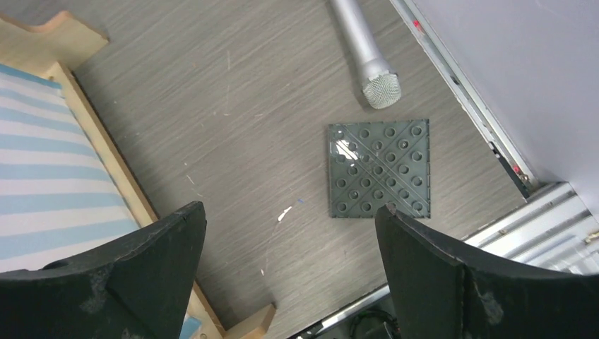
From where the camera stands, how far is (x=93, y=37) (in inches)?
17.69

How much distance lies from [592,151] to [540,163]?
80mm

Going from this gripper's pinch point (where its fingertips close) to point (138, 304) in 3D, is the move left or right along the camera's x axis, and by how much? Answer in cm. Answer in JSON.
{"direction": "left", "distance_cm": 4.2}

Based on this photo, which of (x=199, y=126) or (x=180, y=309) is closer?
(x=180, y=309)

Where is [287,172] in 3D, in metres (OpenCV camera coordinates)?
(-0.012, -0.001, 0.434)

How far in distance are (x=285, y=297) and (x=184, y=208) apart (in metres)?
0.341

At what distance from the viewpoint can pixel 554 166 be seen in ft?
1.267

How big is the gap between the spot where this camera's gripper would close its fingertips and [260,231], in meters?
0.299

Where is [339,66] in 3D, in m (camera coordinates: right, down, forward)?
(0.061, -0.150, 0.428)

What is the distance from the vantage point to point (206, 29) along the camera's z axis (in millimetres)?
454

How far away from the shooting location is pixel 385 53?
420mm

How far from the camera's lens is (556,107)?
329 millimetres

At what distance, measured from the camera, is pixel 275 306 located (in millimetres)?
432

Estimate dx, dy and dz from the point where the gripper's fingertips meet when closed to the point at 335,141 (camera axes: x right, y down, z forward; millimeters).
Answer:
(56, -61, 260)

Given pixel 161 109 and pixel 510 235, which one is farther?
pixel 161 109

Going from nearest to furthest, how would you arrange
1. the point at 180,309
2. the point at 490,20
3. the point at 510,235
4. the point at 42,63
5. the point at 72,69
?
the point at 180,309
the point at 490,20
the point at 510,235
the point at 42,63
the point at 72,69

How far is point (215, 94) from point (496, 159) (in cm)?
39.9

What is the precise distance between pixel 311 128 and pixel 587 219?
1.214ft

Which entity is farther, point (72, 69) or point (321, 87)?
point (72, 69)

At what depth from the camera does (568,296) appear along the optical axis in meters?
0.048

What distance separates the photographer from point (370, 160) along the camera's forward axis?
39.8 cm

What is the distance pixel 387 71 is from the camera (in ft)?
1.202

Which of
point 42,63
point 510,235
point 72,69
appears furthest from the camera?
point 72,69

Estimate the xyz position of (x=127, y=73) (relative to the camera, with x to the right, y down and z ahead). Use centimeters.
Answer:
(-26.0, -15.5, 46.9)

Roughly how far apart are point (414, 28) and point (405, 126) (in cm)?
14.4

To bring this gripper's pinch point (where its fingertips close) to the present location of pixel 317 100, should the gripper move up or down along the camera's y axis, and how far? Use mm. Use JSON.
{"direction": "up", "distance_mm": 121}
